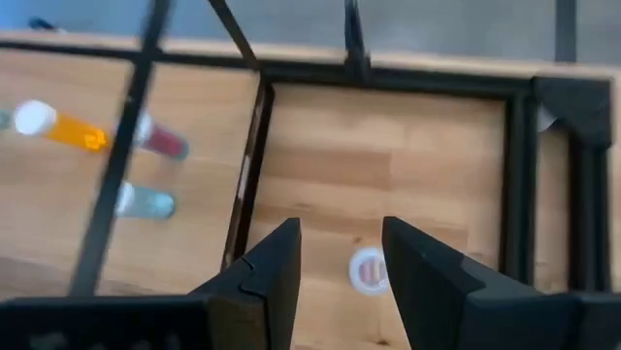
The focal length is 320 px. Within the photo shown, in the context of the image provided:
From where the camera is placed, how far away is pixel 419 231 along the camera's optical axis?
9.1 centimetres

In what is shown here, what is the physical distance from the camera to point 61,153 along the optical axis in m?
0.292

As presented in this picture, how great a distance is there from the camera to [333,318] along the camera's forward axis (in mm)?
280

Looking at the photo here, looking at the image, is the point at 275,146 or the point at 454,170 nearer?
the point at 454,170

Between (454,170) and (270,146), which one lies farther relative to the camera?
(270,146)

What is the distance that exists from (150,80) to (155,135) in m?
0.088

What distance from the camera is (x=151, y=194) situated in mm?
250

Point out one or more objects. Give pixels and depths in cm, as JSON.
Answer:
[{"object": "white-capped bottle", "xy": [369, 270], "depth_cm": 28.4}]

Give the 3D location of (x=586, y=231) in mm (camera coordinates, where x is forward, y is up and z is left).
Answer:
(257, -47, -223)

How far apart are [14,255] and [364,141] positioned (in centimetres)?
33.5

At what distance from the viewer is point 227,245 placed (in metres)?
0.263

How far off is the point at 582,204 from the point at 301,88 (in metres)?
0.275

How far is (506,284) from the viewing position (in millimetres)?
61

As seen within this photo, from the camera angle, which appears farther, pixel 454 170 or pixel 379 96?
pixel 379 96

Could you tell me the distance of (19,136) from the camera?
0.983 feet

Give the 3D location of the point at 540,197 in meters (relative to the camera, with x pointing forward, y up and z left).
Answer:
(0.276, -0.020, -0.199)

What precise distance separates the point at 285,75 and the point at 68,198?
233mm

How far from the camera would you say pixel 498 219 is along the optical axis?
0.917ft
